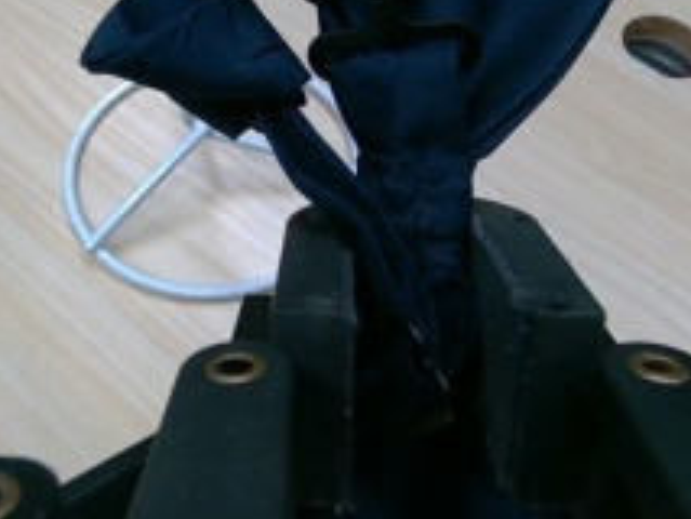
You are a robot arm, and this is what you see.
Is distance camera to the bunched dark-blue cloth seen at [387, 4] smaller than 6.3 cm? Reply YES or NO.

NO

Who is nearer to the camera, the point at [27, 69] or the point at [274, 322]?

point at [274, 322]

How far back from the lens is the point at [176, 423] (centimetres)? Number only.

6.3

